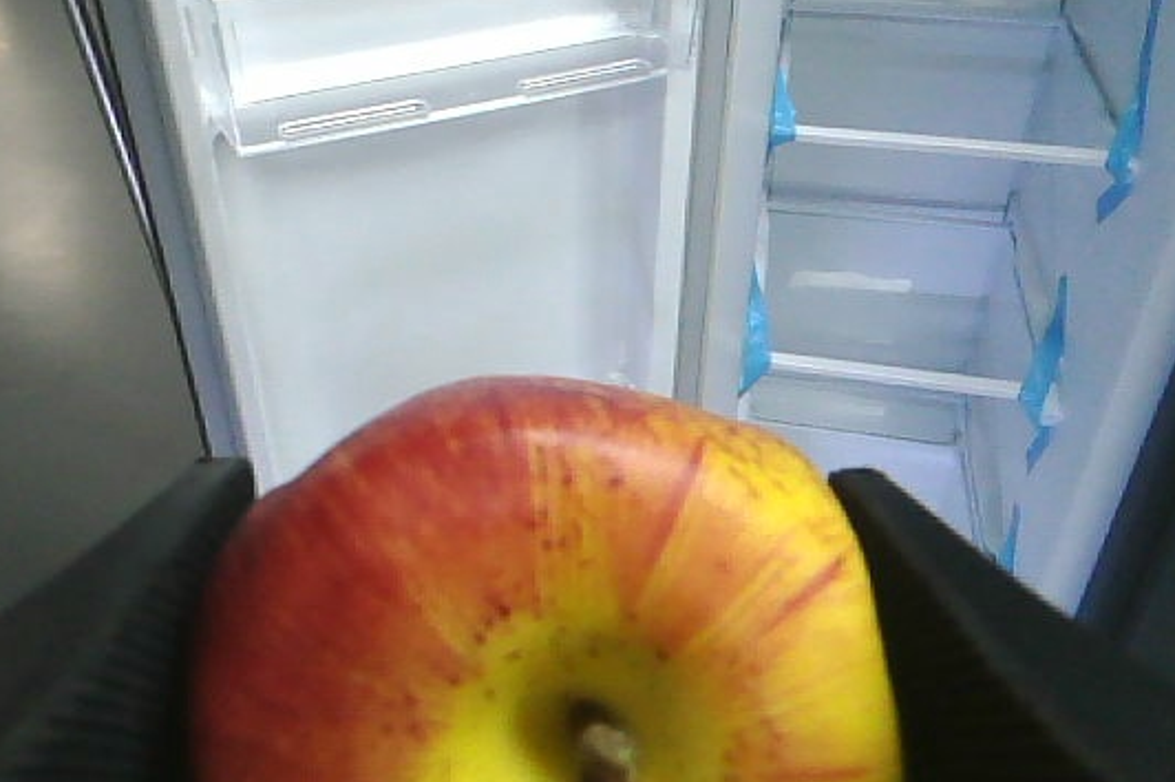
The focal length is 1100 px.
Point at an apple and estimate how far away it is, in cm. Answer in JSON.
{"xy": [551, 604], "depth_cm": 9.1}
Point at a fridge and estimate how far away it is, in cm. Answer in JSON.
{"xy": [515, 129], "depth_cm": 70.3}
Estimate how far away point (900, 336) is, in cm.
145.0
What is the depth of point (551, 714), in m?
0.092
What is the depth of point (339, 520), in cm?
9.4
